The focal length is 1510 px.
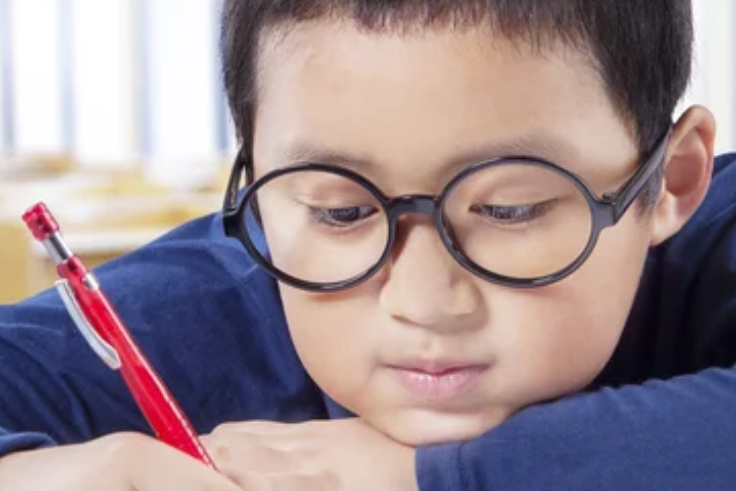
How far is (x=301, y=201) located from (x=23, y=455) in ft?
0.86

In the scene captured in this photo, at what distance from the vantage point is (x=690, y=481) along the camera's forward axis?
0.86m

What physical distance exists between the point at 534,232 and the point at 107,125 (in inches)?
523

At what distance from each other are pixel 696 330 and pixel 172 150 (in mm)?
11964

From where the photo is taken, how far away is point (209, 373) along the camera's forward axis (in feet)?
3.90

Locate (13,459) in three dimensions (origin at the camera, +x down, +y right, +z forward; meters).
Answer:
(0.11, -0.18, 0.76)

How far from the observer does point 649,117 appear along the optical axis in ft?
3.37

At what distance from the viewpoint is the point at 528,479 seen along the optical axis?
879 mm

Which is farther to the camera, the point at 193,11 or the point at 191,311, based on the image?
the point at 193,11

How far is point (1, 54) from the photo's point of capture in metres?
16.3

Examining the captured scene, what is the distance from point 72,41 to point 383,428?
14.1 meters

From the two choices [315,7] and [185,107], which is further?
[185,107]

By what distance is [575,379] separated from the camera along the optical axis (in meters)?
0.97

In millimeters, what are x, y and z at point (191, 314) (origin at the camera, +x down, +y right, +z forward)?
(54, -140, 1192)

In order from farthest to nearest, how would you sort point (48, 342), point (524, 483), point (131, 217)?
point (131, 217), point (48, 342), point (524, 483)

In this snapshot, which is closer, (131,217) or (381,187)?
(381,187)

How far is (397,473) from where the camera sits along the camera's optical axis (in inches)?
36.2

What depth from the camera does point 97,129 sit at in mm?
14164

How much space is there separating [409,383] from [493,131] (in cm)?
17

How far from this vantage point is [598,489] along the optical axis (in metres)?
0.87

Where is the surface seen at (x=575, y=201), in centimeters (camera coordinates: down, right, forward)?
(-3, 13, 93)

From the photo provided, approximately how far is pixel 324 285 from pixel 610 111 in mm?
222

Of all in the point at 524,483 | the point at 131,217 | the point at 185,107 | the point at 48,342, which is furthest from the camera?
the point at 185,107
